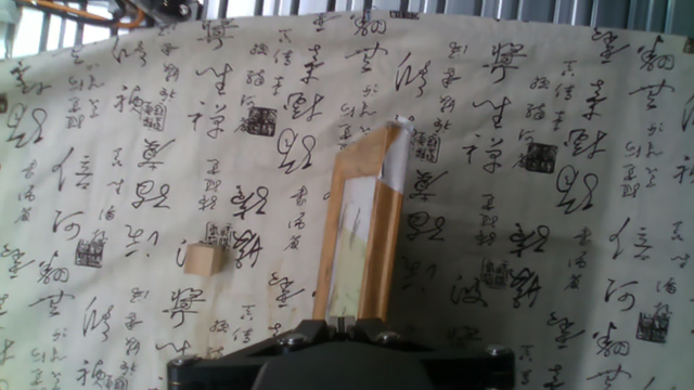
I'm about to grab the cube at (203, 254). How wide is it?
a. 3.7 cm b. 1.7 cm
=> a
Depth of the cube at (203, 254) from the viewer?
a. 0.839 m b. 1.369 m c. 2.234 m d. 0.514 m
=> d
